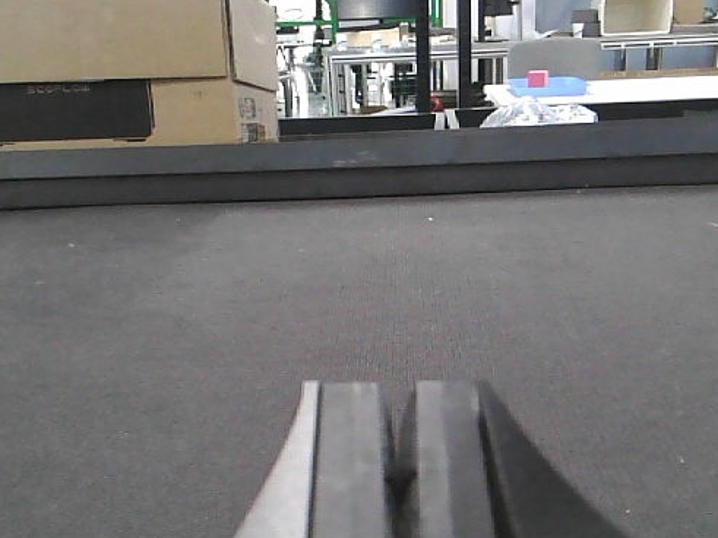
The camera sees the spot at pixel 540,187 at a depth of 35.7in.
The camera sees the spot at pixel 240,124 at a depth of 37.9in.
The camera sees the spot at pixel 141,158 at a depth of 37.0in.
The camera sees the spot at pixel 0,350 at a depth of 22.4in.
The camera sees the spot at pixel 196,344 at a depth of 21.8in.
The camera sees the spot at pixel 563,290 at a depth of 23.7in.
